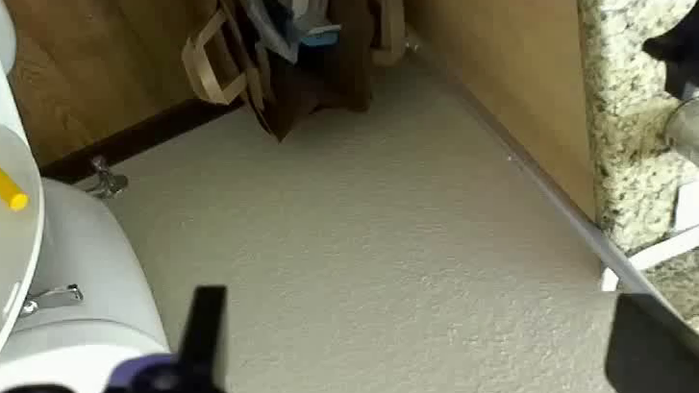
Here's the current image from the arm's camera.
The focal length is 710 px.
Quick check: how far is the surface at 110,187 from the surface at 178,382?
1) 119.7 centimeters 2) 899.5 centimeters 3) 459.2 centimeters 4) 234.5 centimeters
1) 119.7 centimeters
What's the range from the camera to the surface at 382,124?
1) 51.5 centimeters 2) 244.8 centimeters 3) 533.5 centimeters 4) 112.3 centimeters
4) 112.3 centimeters
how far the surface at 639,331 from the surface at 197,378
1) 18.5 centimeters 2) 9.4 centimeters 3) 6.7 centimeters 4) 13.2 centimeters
2) 9.4 centimeters
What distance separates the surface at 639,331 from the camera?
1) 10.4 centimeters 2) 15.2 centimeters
2) 15.2 centimeters
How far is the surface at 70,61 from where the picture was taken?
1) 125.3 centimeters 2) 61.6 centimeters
1) 125.3 centimeters
